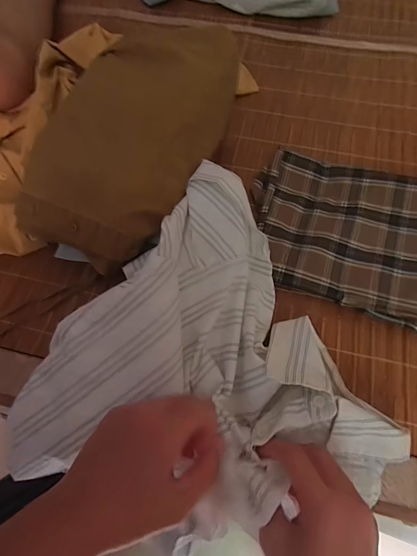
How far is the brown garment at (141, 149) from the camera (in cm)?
39.9
